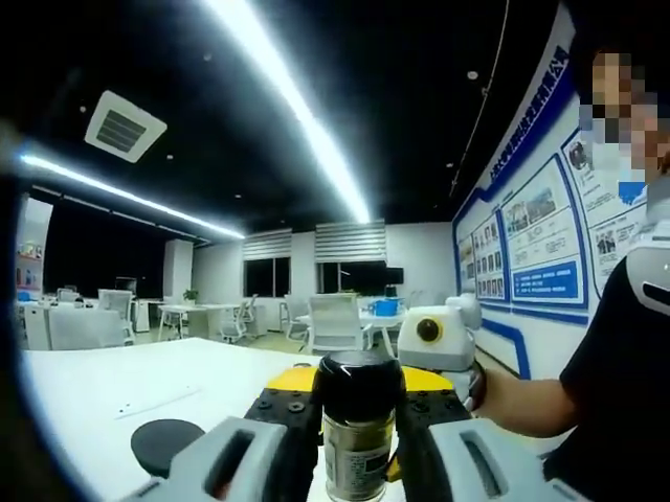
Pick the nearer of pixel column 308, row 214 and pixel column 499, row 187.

Pixel column 499, row 187.

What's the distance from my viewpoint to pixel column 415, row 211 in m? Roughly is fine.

About 4.4 meters.

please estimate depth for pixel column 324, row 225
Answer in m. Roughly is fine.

About 4.9 meters.

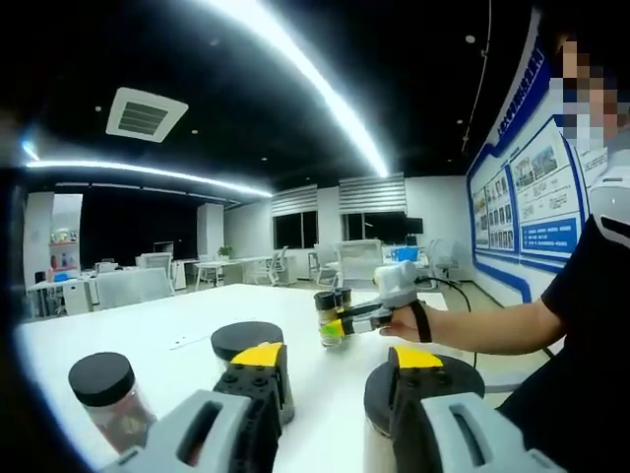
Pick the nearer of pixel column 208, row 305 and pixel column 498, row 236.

Pixel column 208, row 305.

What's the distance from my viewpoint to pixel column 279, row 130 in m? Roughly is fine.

About 2.5 meters.

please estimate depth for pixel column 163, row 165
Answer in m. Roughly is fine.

About 2.4 meters.

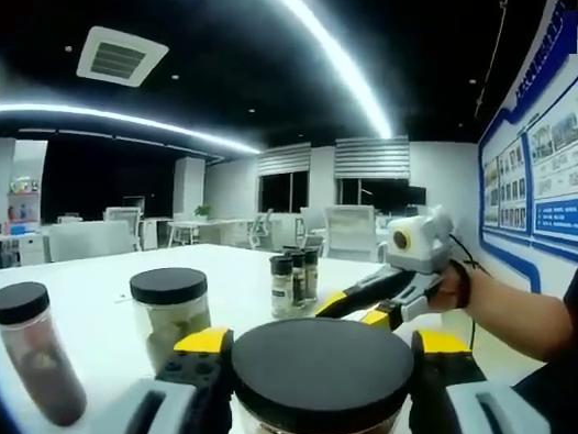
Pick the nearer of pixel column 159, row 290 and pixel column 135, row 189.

Pixel column 159, row 290.

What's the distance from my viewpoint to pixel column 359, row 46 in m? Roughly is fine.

About 1.8 meters.

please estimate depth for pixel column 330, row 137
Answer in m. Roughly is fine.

About 4.8 meters.

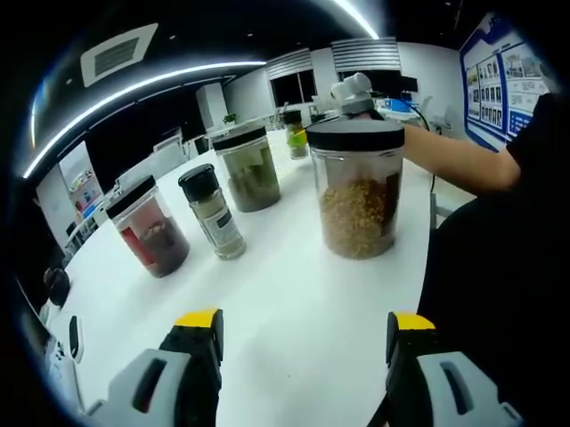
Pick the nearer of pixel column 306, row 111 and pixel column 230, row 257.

Pixel column 230, row 257.

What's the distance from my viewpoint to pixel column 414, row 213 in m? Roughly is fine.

About 0.2 meters.

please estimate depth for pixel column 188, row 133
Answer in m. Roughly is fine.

About 4.4 meters.

